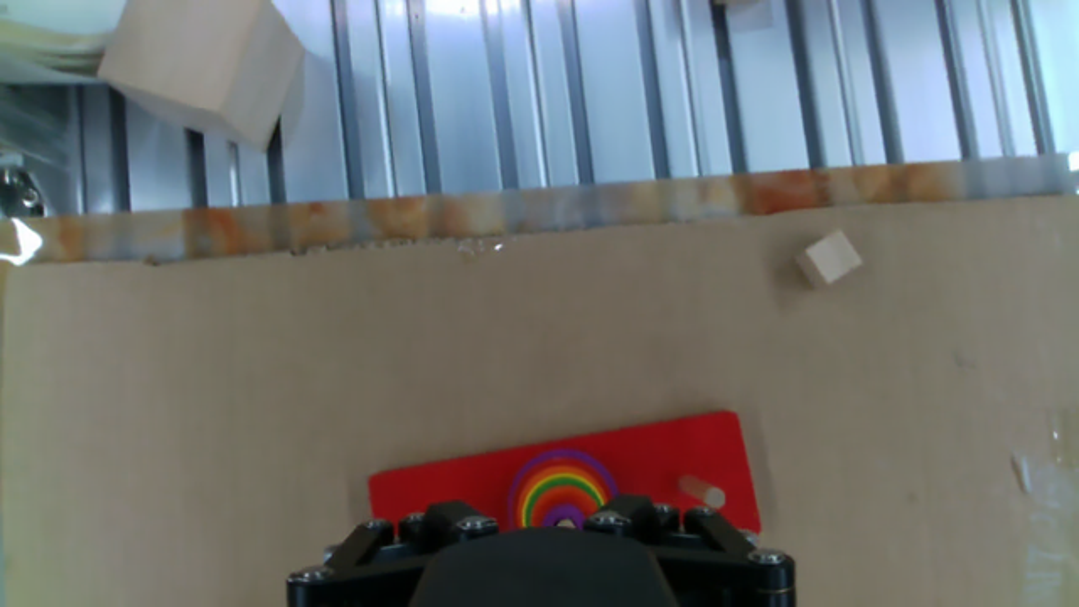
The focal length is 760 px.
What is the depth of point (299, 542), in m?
0.367
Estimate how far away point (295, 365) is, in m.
0.376
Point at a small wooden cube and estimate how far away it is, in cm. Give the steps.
Pixel: (830, 260)
Edges: (807, 274), (852, 245)
Apparent size = sqrt((852 - 807)^2 + (274 - 245)^2) = 54 px
Real size ≈ 2.5 cm
Distance = focal length * real size / apparent size = 760 * 2.5 / 54 = 35.2 cm
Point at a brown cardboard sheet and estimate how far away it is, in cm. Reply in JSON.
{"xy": [230, 381], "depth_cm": 37.5}
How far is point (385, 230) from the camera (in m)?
0.390
